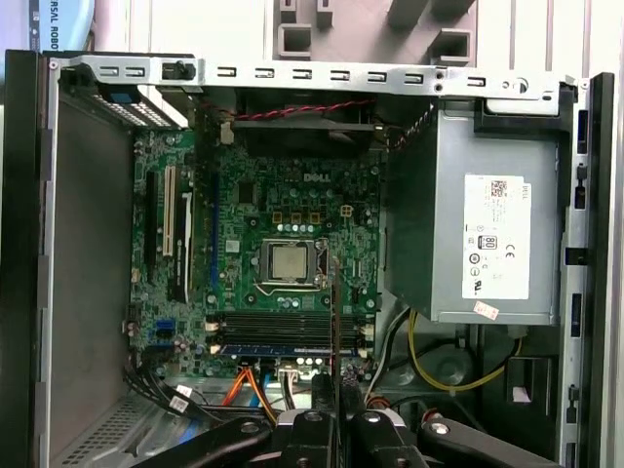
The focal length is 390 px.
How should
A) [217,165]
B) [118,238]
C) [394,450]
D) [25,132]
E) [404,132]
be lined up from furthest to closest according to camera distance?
[217,165] > [118,238] > [404,132] > [25,132] > [394,450]

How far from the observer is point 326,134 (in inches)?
10.76

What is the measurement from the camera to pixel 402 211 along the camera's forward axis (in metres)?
0.328

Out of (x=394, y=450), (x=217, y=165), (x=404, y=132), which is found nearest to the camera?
(x=394, y=450)

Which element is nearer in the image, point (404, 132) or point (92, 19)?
point (404, 132)

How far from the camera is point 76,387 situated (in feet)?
0.978

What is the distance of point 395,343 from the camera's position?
0.391m

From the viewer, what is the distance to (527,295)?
0.242 m

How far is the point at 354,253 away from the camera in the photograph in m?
0.382

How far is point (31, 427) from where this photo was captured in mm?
230

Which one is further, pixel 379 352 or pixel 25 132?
pixel 379 352

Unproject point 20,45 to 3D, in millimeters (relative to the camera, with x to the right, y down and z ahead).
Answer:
(-274, -183, 362)

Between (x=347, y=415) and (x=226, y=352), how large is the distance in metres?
0.257

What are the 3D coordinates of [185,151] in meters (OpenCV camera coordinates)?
(-0.123, -0.086, 0.379)

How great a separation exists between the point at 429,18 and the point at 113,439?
481 millimetres

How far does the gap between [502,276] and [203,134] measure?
25.4 cm

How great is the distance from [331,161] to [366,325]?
16.3 centimetres

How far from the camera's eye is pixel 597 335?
0.228 metres

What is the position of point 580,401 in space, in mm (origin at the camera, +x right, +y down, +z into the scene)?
(164, 98, 232)

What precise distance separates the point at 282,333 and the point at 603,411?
25.1 centimetres

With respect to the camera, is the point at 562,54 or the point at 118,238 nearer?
the point at 118,238

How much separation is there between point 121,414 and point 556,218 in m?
0.376

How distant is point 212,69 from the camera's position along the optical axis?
0.732 feet
